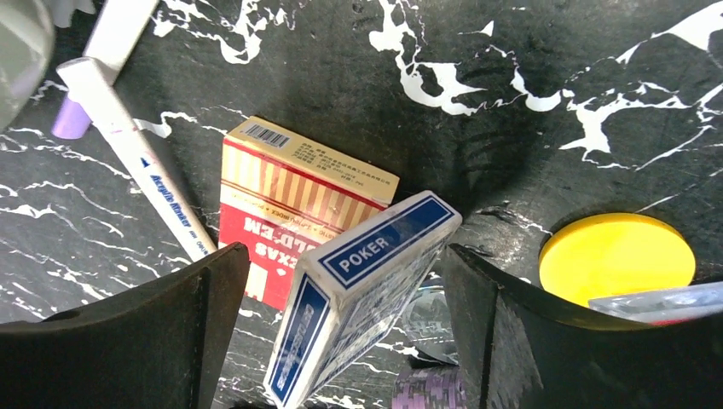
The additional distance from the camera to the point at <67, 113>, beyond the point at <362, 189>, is 28 millimeters.
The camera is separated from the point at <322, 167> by 135 millimeters.
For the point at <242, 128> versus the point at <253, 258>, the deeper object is the point at <253, 258>.
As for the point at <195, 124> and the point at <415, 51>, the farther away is the point at <195, 124>.
